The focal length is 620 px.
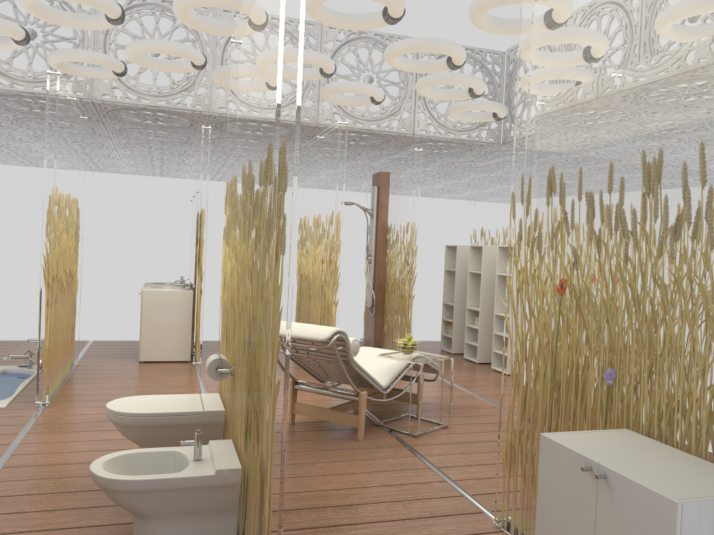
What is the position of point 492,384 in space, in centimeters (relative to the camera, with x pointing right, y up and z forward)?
(142, -122, 648)

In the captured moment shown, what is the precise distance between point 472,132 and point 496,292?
216 centimetres

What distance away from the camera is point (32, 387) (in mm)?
5413

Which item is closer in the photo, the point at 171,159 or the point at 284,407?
the point at 284,407

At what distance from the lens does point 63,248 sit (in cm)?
523

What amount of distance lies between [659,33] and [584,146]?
498 millimetres

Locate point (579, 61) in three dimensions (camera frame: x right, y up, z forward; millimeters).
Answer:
(917, 848, 2544)

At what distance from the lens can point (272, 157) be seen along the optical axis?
7.14 ft

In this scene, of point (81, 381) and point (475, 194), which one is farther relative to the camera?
point (475, 194)

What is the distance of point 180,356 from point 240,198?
14.0 feet

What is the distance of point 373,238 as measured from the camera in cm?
828

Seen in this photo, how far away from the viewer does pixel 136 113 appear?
7173mm

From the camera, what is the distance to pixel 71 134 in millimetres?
5454

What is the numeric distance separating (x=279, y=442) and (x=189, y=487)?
59cm

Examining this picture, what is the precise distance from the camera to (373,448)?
4.16 metres

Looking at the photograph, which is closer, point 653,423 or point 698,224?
point 698,224

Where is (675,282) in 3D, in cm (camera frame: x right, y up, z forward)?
(105, -5, 203)

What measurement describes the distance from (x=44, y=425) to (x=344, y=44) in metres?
5.29

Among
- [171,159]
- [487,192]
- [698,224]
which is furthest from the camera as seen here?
[171,159]

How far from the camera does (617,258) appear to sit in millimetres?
2291

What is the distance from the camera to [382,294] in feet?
27.1

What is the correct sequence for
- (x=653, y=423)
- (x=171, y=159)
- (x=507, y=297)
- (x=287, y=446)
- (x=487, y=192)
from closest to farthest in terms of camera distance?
(x=653, y=423) → (x=507, y=297) → (x=287, y=446) → (x=487, y=192) → (x=171, y=159)

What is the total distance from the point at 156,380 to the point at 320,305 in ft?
5.86
